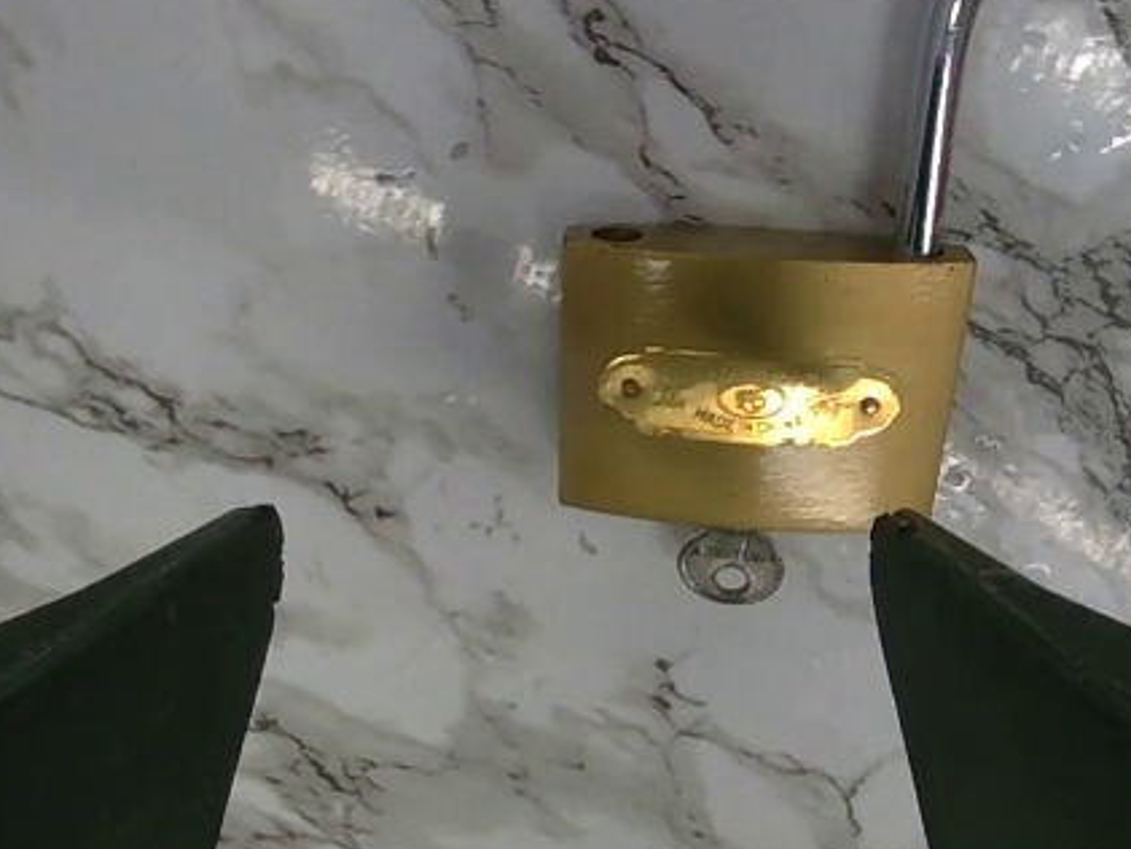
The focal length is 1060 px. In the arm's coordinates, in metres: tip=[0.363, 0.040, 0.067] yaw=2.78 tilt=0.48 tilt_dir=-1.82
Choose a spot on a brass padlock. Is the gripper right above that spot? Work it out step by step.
Brass padlock: at (766, 380)
Going straight down, the gripper lands at: (592, 432)
Offset right in the image: about 0.029 m
Offset up in the image: about 0.013 m
Image right, in the arm's axes = (cos(yaw), sin(yaw)) = (cos(2.78), sin(2.78)) = (-0.935, 0.354)
Image up, in the arm's axes = (-sin(yaw), cos(yaw)) = (-0.354, -0.935)
Move = offset right * image right + offset up * image up = 0.029 * (-0.935, 0.354) + 0.013 * (-0.354, -0.935) = (-0.032, -0.002) m
New position = tip + move = (0.363, 0.040) + (-0.032, -0.002) = (0.331, 0.038) m
Length of the move = sqrt((-0.032)^2 + (-0.002)^2) = 0.032 m
Lined up (within 0.02 m)? 0.032 >= 0.02, so no
